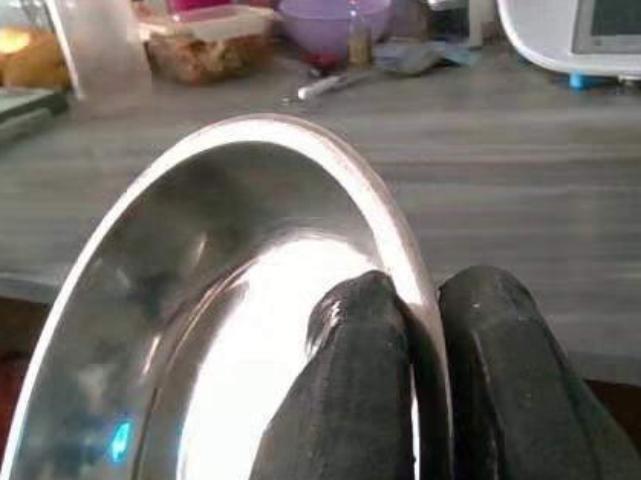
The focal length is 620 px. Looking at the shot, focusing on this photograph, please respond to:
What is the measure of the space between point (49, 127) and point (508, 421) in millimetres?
680

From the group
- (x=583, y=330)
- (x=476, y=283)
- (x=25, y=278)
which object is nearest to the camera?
(x=476, y=283)

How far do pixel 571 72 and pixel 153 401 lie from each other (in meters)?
0.502

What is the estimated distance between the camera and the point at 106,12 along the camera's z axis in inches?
25.37

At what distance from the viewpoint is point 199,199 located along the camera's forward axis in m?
0.162

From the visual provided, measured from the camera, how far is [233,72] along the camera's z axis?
2.492ft

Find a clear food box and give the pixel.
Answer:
(205, 40)

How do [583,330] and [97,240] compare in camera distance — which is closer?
[97,240]

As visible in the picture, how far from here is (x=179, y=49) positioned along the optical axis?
28.74 inches

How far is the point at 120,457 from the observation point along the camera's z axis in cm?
18.2

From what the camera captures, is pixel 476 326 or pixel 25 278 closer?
pixel 476 326

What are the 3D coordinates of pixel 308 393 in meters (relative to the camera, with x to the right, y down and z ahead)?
(-0.001, 0.017, 0.068)

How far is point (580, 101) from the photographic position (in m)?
0.528

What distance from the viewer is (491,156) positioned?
1.419 ft

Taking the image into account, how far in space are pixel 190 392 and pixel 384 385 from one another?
0.413 ft

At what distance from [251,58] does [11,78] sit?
0.957 feet

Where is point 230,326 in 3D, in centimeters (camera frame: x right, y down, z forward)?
(-2.5, 2.4, 17.6)

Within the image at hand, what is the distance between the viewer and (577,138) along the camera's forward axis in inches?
17.63
